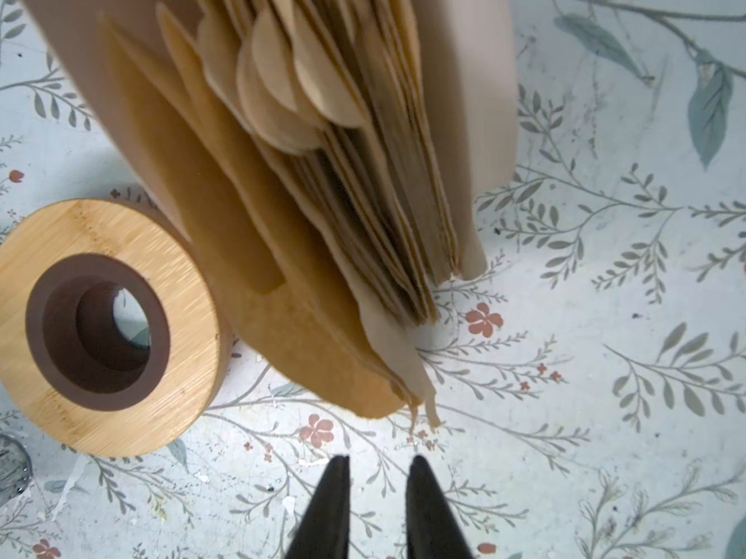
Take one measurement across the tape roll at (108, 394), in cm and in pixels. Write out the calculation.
Physical size ≈ 9.9 cm
Opposite edges: (34, 214), (169, 442)
Size in pixels = √((169 − 34)² + (442 − 214)²) = 265 px
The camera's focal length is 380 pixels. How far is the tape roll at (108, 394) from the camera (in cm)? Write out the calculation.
Distance from the camera = focal length × physical size ÷ size in pixels = 380 × 9.9 ÷ 265 = 14.2 cm
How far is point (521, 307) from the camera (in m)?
0.161
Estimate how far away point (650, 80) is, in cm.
14.5
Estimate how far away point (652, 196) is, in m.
0.150
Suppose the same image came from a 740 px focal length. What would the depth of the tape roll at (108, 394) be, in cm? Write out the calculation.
Distance from the camera = focal length × physical size ÷ size in pixels = 740 × 9.9 ÷ 265 = 27.6 cm
